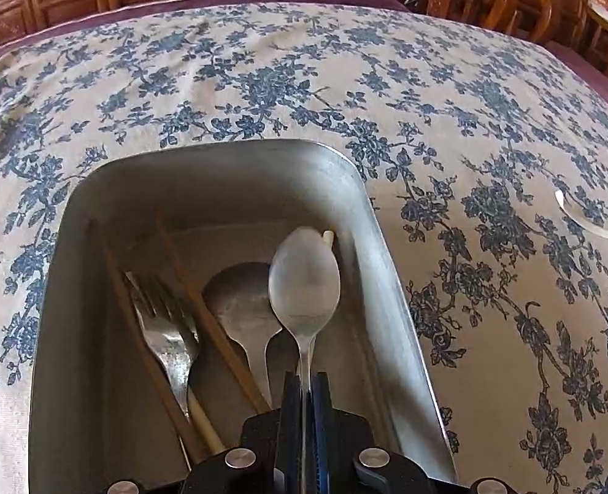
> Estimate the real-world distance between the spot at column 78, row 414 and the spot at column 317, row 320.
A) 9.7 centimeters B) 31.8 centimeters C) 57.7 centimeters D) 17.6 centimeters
A)
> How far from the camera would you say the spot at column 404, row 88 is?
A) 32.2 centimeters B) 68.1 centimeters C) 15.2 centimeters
A)
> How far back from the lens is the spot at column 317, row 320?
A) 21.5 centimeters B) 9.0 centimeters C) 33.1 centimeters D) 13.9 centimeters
D)
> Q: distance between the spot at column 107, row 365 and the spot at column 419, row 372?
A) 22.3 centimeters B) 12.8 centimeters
B)
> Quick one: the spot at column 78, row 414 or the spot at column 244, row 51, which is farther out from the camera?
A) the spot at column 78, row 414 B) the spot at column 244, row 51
B)
